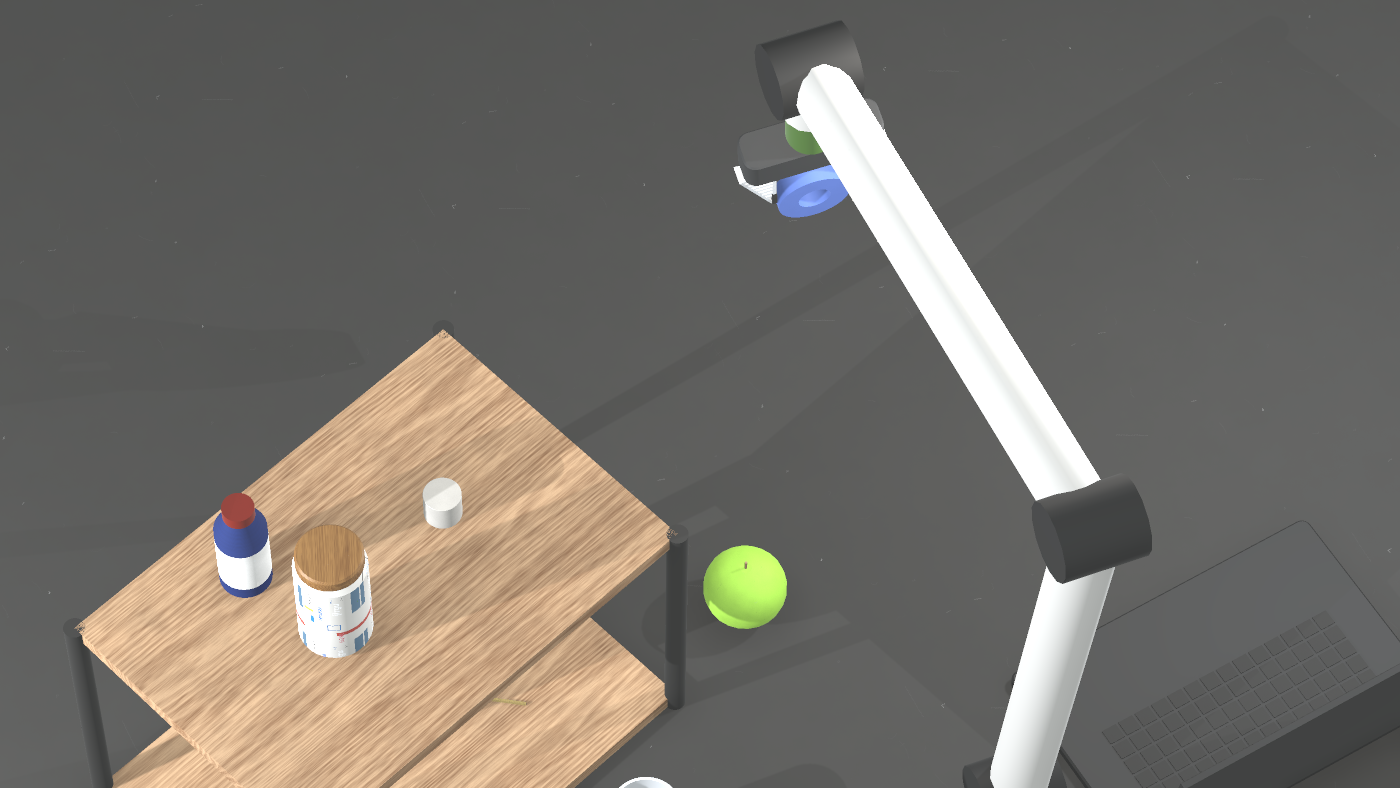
Q1. Could you estimate how far the cylinder located at x=442, y=503 is from the camera? Use a full sentence.
A1. From where the picture was taken, the cylinder located at x=442, y=503 is about 4.77 m away.

Q2. Can you measure the bottle located at x=242, y=547 to the cylinder located at x=442, y=503? Use a full sentence.
A2. The segment joining the bottle located at x=242, y=547 and the cylinder located at x=442, y=503 has a length of 0.20 m.

Q3. distance from camera to the bottle located at x=242, y=547? Use a full sentence.
A3. The distance from the camera to the bottle located at x=242, y=547 is 4.68 m.

Q4. Looking at this photo, what's the depth of point x=419, y=523? Use a full sentence.
A4. From where the picture was taken, point x=419, y=523 is about 4.80 m away.

Q5. How far away from the viewer does the laptop located at x=1237, y=676 sit? Use a full sentence.
A5. In camera coordinates, the laptop located at x=1237, y=676 has a depth of 5.07 m.

